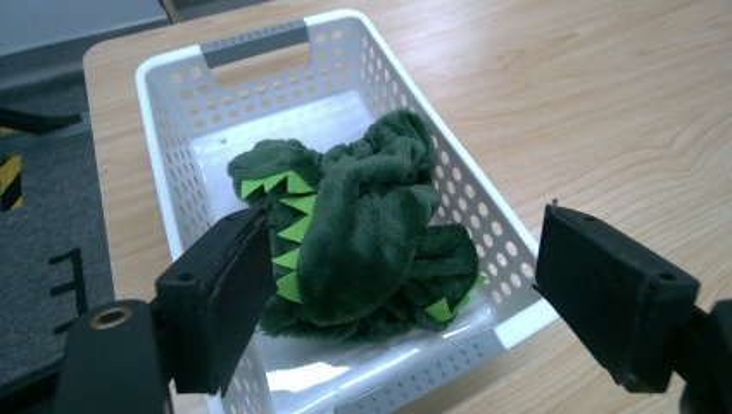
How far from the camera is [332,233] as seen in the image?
0.163 meters

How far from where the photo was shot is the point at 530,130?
33.4cm

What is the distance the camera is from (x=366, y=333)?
0.219 meters

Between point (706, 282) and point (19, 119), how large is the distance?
1389 millimetres

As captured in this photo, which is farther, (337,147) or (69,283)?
(69,283)

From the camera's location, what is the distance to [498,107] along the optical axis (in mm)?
348

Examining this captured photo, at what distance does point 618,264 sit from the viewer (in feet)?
0.234

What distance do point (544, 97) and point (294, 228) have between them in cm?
28.6

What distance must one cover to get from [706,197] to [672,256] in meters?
0.072

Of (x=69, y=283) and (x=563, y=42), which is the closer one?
(x=563, y=42)

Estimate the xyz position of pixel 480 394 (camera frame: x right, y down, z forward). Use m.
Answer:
(0.070, 0.114, 0.228)

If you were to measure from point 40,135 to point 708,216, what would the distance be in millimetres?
1421

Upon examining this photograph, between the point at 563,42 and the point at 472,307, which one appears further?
the point at 563,42

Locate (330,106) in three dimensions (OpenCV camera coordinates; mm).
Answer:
(-32, -92, 339)

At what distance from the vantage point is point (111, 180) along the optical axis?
0.298 m

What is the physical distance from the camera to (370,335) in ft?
0.717

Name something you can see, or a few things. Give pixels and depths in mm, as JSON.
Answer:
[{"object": "dark green plush toy", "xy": [359, 237], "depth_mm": 168}, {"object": "grey handle", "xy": [254, 45], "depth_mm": 278}, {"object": "white perforated basket", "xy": [173, 181], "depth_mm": 222}]

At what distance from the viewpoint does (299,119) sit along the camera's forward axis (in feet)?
1.082
